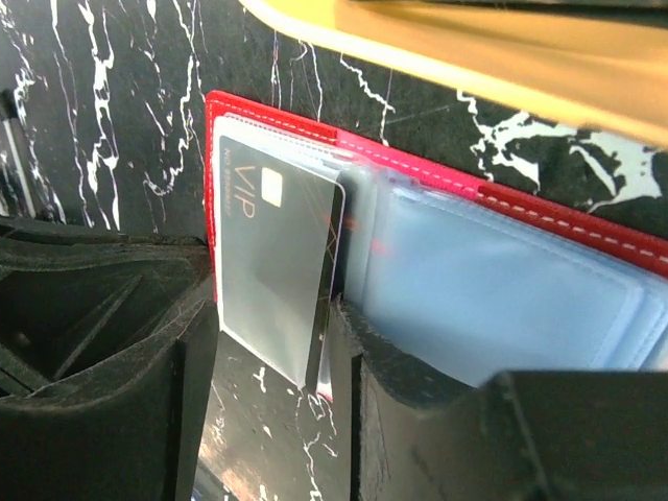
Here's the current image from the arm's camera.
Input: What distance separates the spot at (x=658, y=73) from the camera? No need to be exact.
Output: ~73 mm
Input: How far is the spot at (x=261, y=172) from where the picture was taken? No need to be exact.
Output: ~142 mm
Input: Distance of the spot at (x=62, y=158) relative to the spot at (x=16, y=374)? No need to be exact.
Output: ~199 mm
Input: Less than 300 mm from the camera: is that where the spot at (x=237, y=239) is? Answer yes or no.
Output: yes
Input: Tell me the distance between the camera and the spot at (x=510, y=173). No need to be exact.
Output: ~104 mm
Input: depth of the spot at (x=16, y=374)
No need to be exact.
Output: ~131 mm
